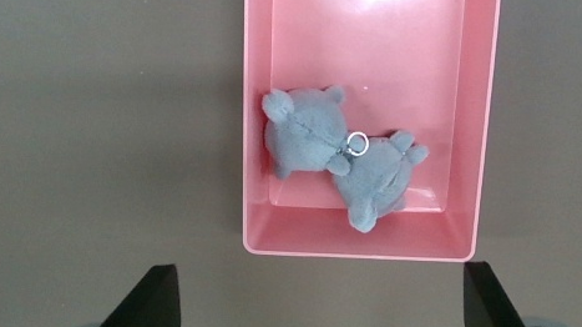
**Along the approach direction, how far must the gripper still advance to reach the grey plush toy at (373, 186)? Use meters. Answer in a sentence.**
The approach depth from the fingertips to the grey plush toy at (373, 186) is about 0.345 m.

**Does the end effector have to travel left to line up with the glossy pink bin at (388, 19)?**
nope

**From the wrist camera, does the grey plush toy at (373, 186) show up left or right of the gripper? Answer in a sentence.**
The side of the gripper that the grey plush toy at (373, 186) is on is the right.

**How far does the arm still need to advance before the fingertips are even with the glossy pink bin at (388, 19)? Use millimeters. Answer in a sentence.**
The approach depth from the fingertips to the glossy pink bin at (388, 19) is about 402 mm.

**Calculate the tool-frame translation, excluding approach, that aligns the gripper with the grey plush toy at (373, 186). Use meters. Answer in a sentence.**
To line the gripper up with the grey plush toy at (373, 186) in its own frame, it should move 0.035 m to the right and 0.078 m down.

